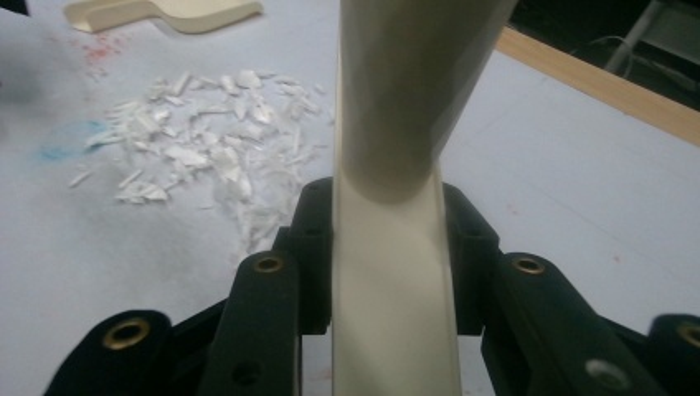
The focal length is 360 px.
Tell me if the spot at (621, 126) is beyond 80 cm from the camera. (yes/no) No.
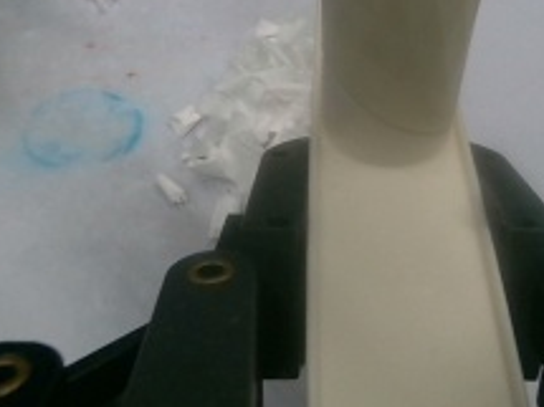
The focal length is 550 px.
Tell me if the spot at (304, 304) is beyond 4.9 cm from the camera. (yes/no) Yes.
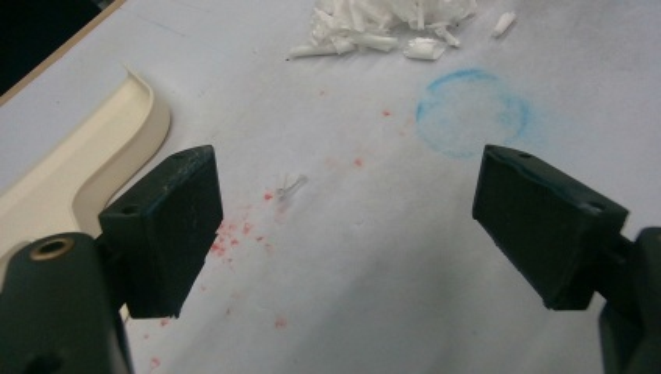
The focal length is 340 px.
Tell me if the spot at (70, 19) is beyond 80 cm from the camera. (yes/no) Yes.
